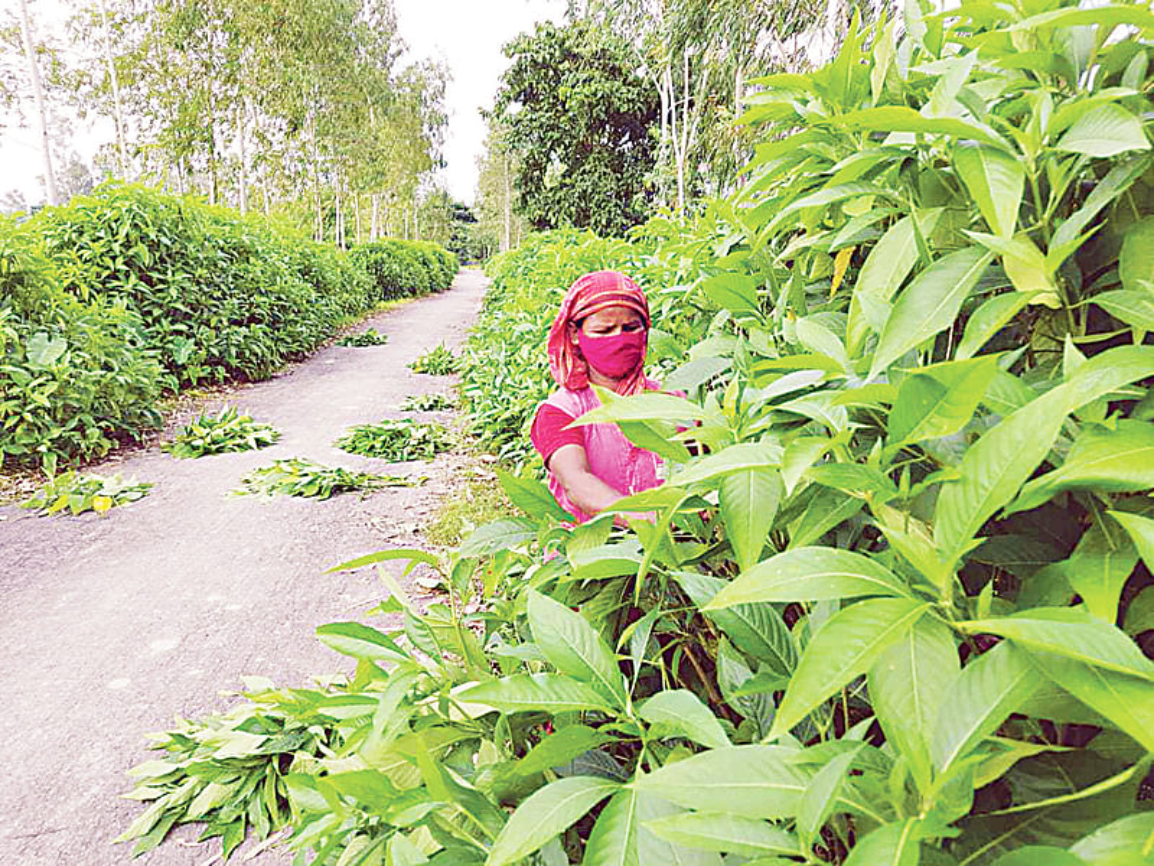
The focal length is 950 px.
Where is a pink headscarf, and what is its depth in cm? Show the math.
Position in the image: (584, 306)
Edge pixels: (569, 388), (613, 272)
Apparent span = sqrt((613 - 569)^2 + (388 - 272)^2) = 124 px
Real span ≈ 28.6 cm
Distance = focal length * real span / apparent span = 950 * 28.6 / 124 = 219.1 cm
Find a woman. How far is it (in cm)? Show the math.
Position in the image: (584, 364)
Edge pixels: (584, 520), (602, 272)
Apparent span = sqrt((602 - 584)^2 + (520 - 272)^2) = 249 px
Real span ≈ 55.9 cm
Distance = focal length * real span / apparent span = 950 * 55.9 / 249 = 213.3 cm
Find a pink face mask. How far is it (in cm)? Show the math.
Position in the image: (613, 352)
Edge pixels: (582, 351), (644, 352)
Apparent span = sqrt((644 - 582)^2 + (352 - 351)^2) = 62 px
Real span ≈ 14.0 cm
Distance = focal length * real span / apparent span = 950 * 14.0 / 62 = 214.5 cm
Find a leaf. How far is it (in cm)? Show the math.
Position in the image: (809, 579)
Edge pixels: (706, 605), (899, 578)
Apparent span = sqrt((899 - 706)^2 + (605 - 578)^2) = 195 px
Real span ≈ 17.2 cm
Distance = focal length * real span / apparent span = 950 * 17.2 / 195 = 83.8 cm
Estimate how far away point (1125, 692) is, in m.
0.763
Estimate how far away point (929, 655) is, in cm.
81.7
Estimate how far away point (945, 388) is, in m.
0.856
